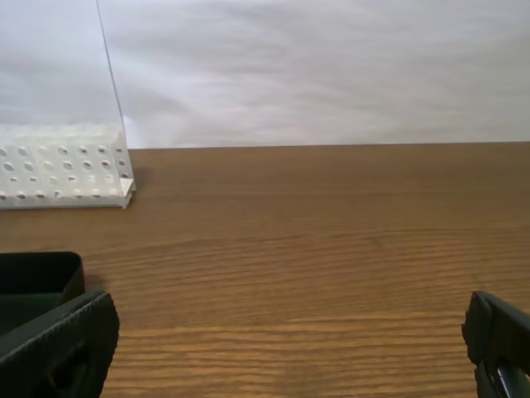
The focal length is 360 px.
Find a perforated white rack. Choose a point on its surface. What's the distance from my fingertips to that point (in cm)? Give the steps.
Where the fingertips would meet: pixel (290, 313), depth ≈ 9.9 cm
Perforated white rack: pixel (30, 166), depth ≈ 42.5 cm
Ahead = object depth - fingertip depth = 42.5 - 9.9 = 32.6 cm
Right of the fingertips ≈ -30.7 cm
Down from the fingertips ≈ -7.3 cm
Distance = √(ahead² + right² + down²) = √(32.6² + (-30.7)² + (-7.3)²) = 45.4 cm
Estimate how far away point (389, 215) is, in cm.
46.4
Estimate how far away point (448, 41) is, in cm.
57.1
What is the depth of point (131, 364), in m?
0.276
